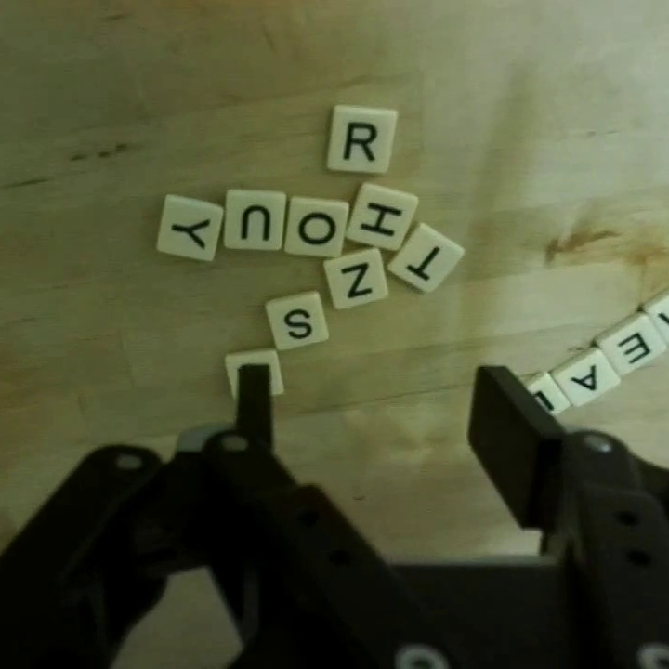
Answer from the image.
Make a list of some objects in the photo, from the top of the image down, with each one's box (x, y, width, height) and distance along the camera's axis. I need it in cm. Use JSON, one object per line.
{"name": "white letter tile", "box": [327, 105, 71, 69], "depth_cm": 20.3}
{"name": "white letter tile", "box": [347, 182, 72, 69], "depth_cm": 21.5}
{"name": "white letter tile", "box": [223, 190, 64, 61], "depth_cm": 21.4}
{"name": "white letter tile", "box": [157, 194, 67, 67], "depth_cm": 21.5}
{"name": "white letter tile", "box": [283, 197, 65, 60], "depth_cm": 21.6}
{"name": "white letter tile", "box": [388, 223, 77, 70], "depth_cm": 22.2}
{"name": "white letter tile", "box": [323, 248, 65, 61], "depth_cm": 22.5}
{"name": "white letter tile", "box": [266, 292, 63, 58], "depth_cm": 23.4}
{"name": "white letter tile", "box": [596, 313, 71, 63], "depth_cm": 24.1}
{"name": "white letter tile", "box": [551, 348, 70, 58], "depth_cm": 24.8}

